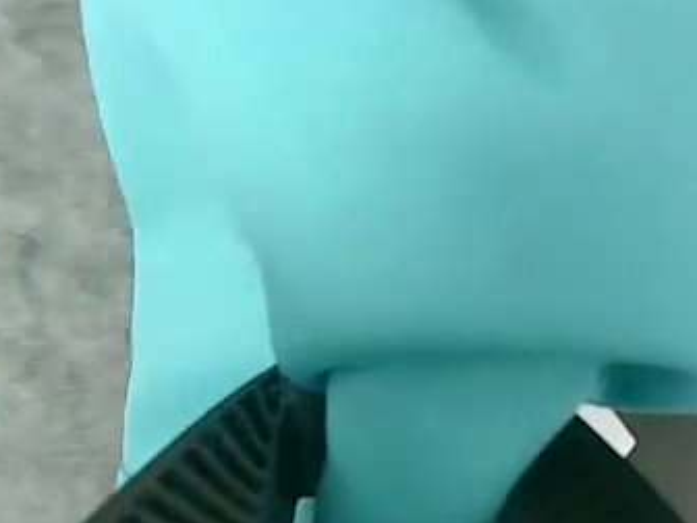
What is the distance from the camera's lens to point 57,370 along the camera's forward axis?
25.0cm

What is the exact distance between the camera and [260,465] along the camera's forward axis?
10.8 cm

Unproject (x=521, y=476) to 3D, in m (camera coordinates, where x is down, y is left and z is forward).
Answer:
(0.025, -0.020, 0.109)

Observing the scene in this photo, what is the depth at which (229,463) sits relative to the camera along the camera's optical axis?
0.11m

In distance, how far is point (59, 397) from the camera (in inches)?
9.91

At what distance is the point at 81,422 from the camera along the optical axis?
0.831ft

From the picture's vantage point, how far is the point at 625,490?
3.97 inches

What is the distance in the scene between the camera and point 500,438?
4.36 inches

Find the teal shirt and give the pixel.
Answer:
[459, 144]

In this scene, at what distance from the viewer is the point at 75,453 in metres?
0.26
